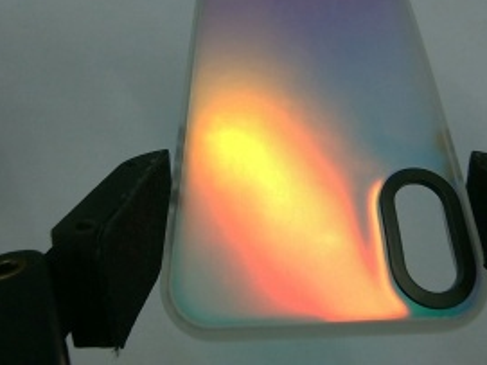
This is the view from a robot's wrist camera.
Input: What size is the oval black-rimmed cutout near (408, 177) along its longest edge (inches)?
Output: 1 in
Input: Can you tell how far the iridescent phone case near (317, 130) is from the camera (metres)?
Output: 0.09 m
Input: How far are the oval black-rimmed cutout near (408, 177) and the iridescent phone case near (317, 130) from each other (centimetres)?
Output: 2 cm
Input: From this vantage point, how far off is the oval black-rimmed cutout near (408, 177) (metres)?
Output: 0.08 m
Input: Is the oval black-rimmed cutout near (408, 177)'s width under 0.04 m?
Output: Yes
